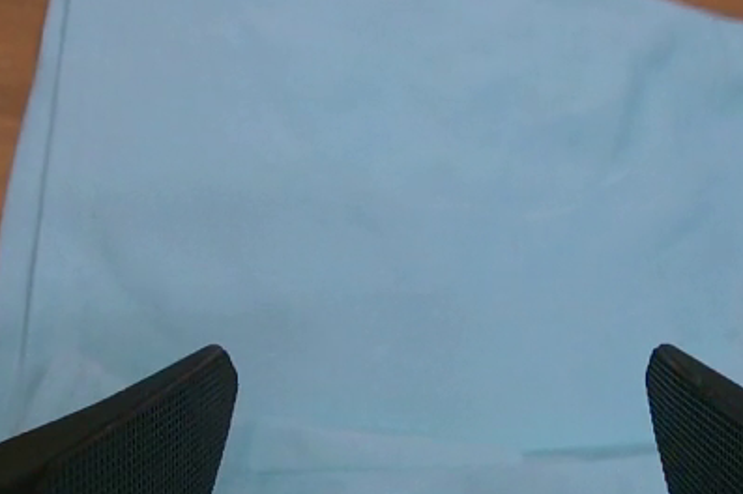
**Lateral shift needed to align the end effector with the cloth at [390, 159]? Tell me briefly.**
Best guess: 2.5 cm to the left.

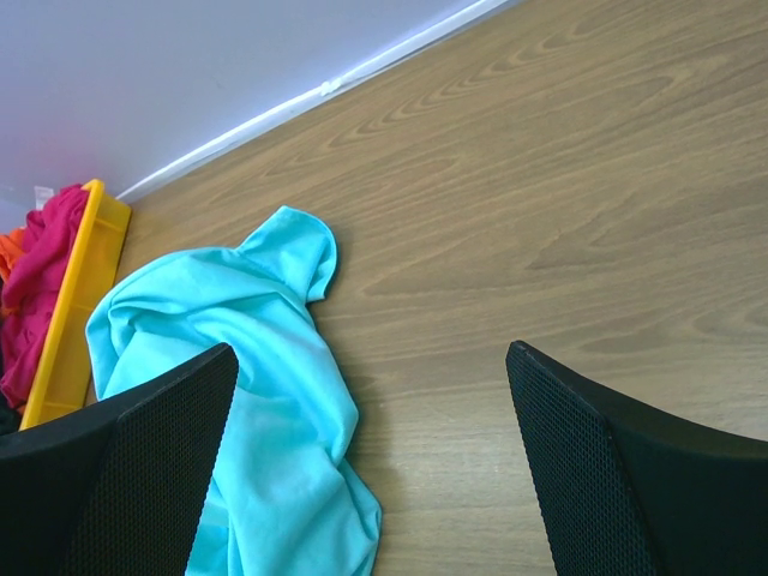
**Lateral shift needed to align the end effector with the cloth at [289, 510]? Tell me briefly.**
Best guess: 5.1 cm to the left.

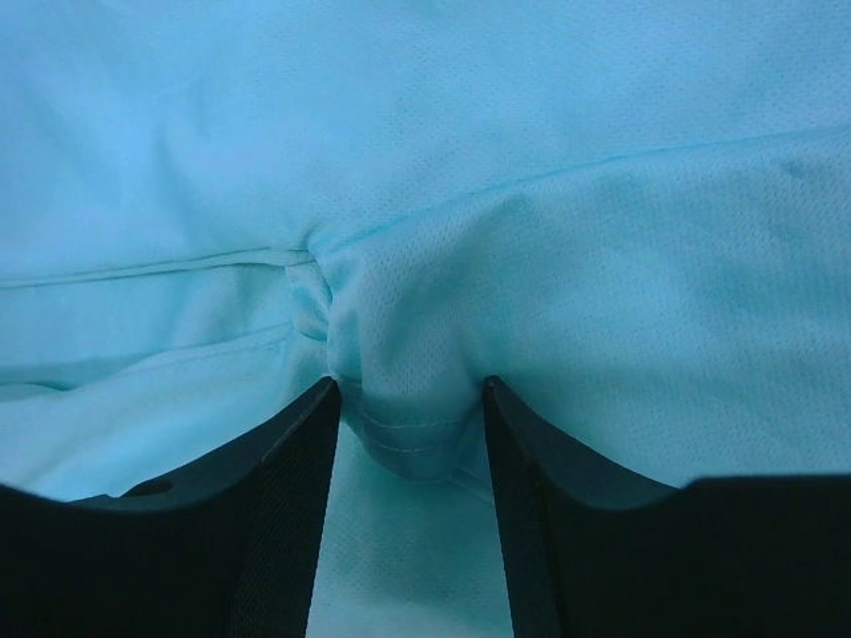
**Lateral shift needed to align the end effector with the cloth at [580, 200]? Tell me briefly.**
Best guess: 4.7 cm to the right.

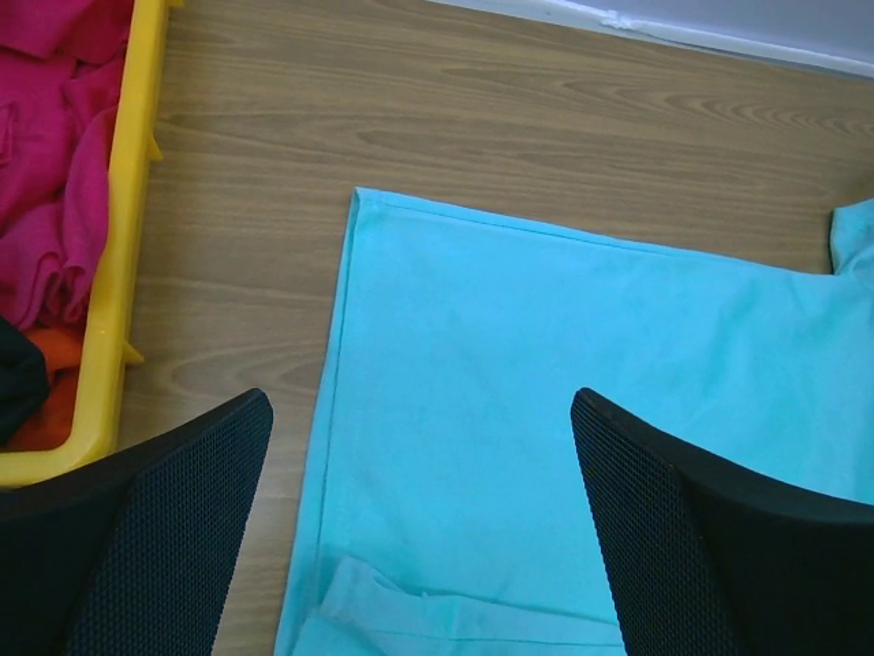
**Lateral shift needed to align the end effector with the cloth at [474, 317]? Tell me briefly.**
Best guess: 2.8 cm to the right.

